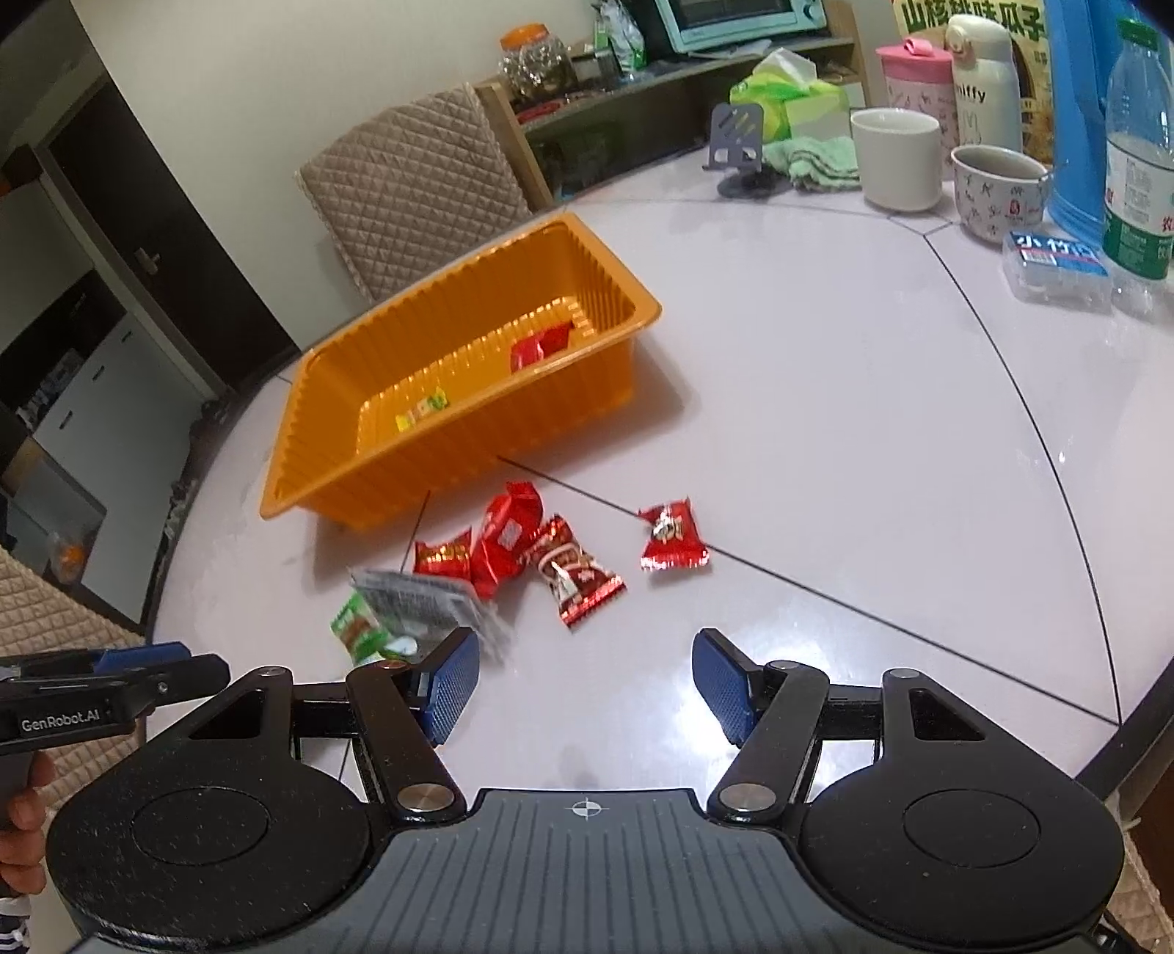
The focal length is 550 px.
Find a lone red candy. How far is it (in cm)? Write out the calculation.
Position in the image: (672, 536)
Opposite edges: (671, 501), (676, 569)
Size in the image = sqrt((676 - 671)^2 + (569 - 501)^2) = 68 px
Real size ≈ 3.3 cm
Depth = focal length * real size / size in the image = 550 * 3.3 / 68 = 26.7 cm
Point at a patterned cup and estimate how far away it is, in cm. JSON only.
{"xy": [999, 191], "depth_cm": 27.4}
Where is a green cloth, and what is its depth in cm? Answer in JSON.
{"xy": [815, 162], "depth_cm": 42.9}
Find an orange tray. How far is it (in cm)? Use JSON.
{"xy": [470, 448], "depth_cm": 33.9}
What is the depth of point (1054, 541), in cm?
19.3
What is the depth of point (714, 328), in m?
0.367
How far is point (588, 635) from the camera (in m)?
0.260
